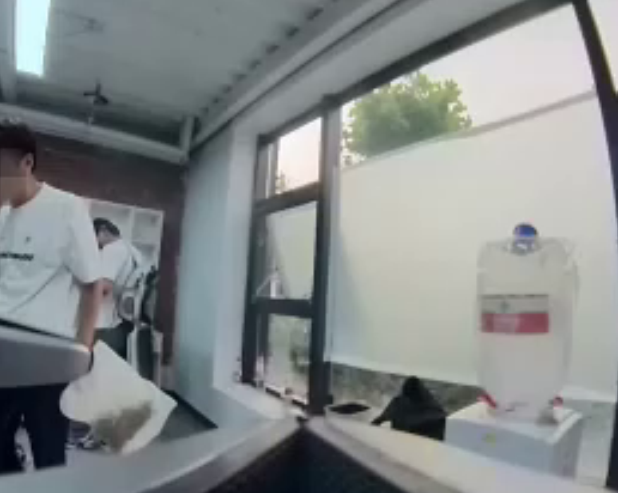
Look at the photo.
What's the distance from my viewpoint to the spot at (600, 99)?
A) 0.5 feet B) 3.8 feet C) 1.0 feet D) 2.0 feet
B)
Which one's further back, the spot at (358, 77) or the spot at (444, 417)?
A) the spot at (444, 417) B) the spot at (358, 77)
B)
Between the spot at (485, 211) and the spot at (164, 34), which is at greater depth?
A) the spot at (485, 211) B) the spot at (164, 34)
B)
Depth of the spot at (355, 27) from the viewer?
A) 0.7 feet B) 6.4 feet C) 3.0 feet D) 1.4 feet
B)
What's the z-distance of the spot at (456, 92) from the camera?
A) 11.4 feet B) 21.9 feet C) 3.1 feet D) 5.9 feet
D)
